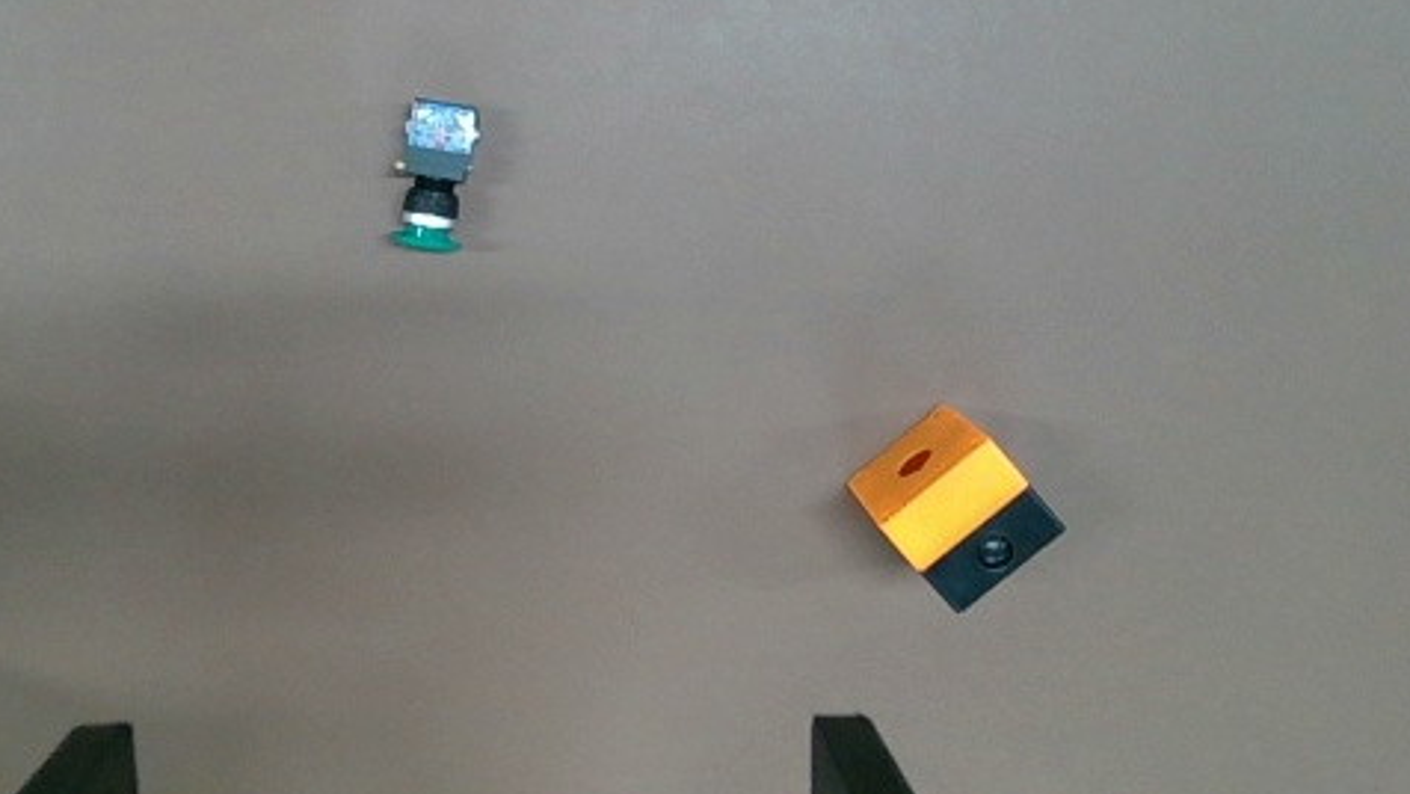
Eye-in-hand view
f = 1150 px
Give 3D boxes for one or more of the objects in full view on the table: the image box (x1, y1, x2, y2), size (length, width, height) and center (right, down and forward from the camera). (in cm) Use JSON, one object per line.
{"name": "orange and black block", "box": [847, 406, 1063, 610], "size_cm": [7.4, 7.1, 7.6], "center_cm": [12.7, 5.3, 64.2]}

